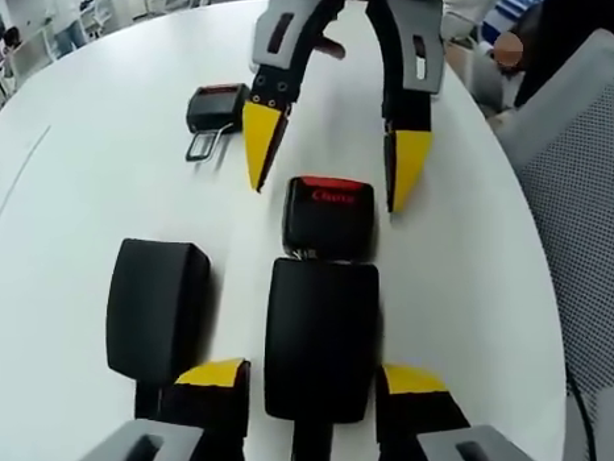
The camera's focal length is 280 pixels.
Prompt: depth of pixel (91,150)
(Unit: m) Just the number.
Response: 0.208

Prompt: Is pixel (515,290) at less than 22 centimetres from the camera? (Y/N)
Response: Y

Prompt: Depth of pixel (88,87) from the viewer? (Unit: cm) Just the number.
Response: 28.2

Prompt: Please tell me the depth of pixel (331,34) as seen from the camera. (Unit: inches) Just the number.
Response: 12.3

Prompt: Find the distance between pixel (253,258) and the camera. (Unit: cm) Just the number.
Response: 15.8

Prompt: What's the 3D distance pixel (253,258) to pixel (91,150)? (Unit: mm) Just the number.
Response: 212

